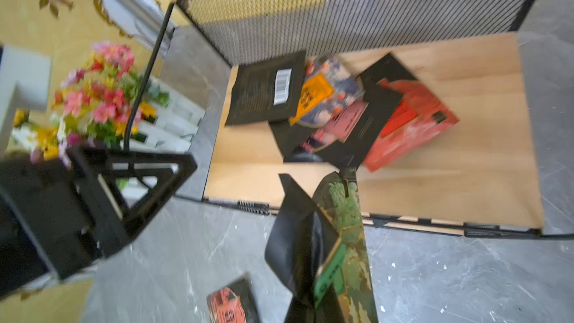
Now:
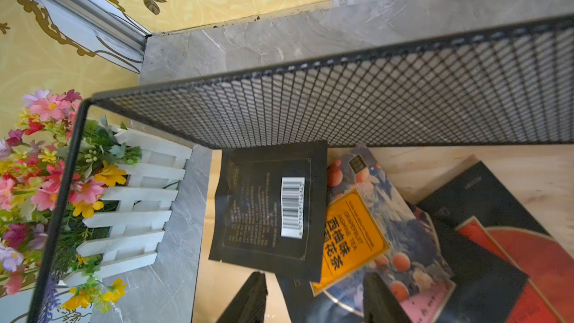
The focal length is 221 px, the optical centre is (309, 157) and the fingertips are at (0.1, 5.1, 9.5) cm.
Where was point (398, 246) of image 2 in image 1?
[339, 90]
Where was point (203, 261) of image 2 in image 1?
[220, 133]
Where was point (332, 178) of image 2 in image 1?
[308, 70]
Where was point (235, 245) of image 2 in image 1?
[243, 114]
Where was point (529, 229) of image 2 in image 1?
[411, 79]
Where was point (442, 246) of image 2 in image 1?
[364, 89]
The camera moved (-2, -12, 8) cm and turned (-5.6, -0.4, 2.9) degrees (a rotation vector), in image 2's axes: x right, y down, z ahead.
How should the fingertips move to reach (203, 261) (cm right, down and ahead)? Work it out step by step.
Match in image 1: (220, 133)
Lens distortion: small
With the camera's turn undone = (220, 133) rotated by (5.6, 0.4, -2.9) degrees = (219, 116)
Disparity in y = 116 − 261 = -145 px
Pixels from centre = 116 − 157 = -41 px
Depth = (focal length × move down − pixels from centre × move ahead) / disparity = (221 × (-12) − (-41) × 8) / (-145) = (-2652 − (-328)) / (-145) = -2324 / (-145) = 16.0 cm
Right of the camera ≈ -7.7 cm
Down from the camera ≈ 7.0 cm
From the fingertips = (right, down, depth) − fingertips = (-7.7, 7.0, 16.0) − (0.1, 5.1, 9.5) = (-7.8, 1.9, 6.5) cm
Between the fingers? no
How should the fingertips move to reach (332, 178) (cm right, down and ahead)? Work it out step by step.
Match in image 1: (308, 70)
Lens distortion: small
With the camera's turn undone = (308, 70) rotated by (5.6, 0.4, -2.9) degrees = (304, 44)
Disparity in y = 44 − 178 = -134 px
Pixels from centre = 44 − 157 = -113 px
Depth = (focal length × move down − pixels from centre × move ahead) / disparity = (221 × (-12) − (-113) × 8) / (-134) = (-2652 − (-904)) / (-134) = -1748 / (-134) = 13.0 cm
Right of the camera = (x − centre x) × depth / focal length = (332 − 309) × 13.0 / 221 = 1.4 cm
Down from the camera = (y − centre y) × depth / focal length = (178 − 157) × 13.0 / 221 = 1.2 cm
From the fingertips = (right, down, depth) − fingertips = (1.4, 1.2, 13.0) − (0.1, 5.1, 9.5) = (1.3, -3.9, 3.5) cm
Between the fingers? no
